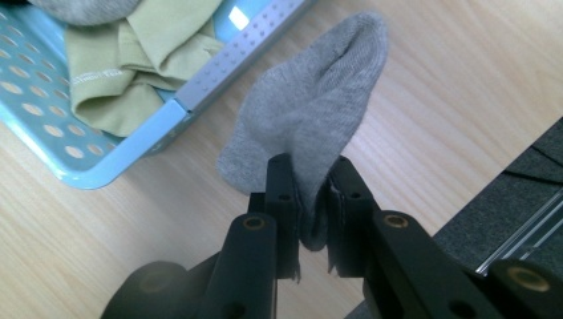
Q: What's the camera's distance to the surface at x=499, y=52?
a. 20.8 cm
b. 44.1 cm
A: a. 20.8 cm
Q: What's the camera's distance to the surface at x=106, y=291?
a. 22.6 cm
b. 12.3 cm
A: a. 22.6 cm
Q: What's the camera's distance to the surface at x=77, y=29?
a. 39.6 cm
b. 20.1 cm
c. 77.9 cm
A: b. 20.1 cm
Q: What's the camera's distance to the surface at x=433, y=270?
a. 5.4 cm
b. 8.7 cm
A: a. 5.4 cm
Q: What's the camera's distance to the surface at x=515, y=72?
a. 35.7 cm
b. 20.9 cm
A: b. 20.9 cm
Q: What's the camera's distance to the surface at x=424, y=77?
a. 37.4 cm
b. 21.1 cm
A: b. 21.1 cm
